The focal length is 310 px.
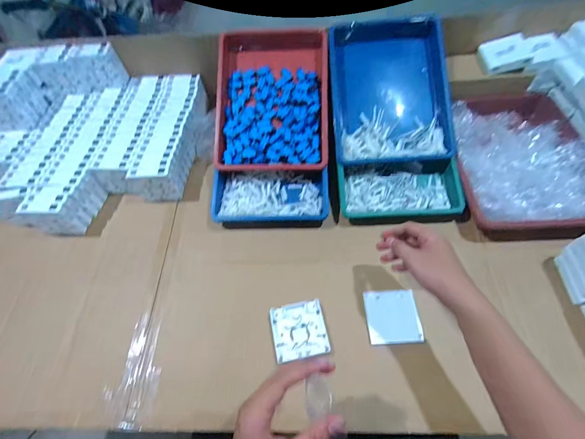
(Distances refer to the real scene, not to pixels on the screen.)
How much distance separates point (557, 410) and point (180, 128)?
29.71 inches

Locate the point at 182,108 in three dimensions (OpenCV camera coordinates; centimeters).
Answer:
(-25.5, -25.7, 72.0)

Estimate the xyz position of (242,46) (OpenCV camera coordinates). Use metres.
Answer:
(-0.113, -0.389, 0.695)

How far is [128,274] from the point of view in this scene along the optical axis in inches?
23.97

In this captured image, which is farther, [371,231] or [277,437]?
[371,231]

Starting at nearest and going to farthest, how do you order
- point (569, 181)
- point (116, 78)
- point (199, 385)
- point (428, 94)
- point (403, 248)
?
1. point (403, 248)
2. point (199, 385)
3. point (569, 181)
4. point (428, 94)
5. point (116, 78)

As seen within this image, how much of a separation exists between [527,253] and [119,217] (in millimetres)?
833

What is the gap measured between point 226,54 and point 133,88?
0.854 ft

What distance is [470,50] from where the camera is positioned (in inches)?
27.92

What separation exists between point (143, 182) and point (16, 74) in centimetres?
38.0

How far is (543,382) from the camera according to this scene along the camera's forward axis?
13.14 inches

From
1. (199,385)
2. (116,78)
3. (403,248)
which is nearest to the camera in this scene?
(403,248)

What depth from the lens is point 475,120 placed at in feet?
2.30

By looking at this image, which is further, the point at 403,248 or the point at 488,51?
the point at 488,51

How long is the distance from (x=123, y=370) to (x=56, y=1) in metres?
1.99

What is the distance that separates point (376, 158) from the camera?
0.64 meters

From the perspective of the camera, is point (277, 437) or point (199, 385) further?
point (199, 385)

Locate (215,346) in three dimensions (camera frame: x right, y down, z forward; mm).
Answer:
(-137, 225, 549)

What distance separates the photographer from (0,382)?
1.779 ft

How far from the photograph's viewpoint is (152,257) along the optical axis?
2.051 ft

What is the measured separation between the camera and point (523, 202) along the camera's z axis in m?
0.58

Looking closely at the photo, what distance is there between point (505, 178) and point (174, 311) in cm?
67.5

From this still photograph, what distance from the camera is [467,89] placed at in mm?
692
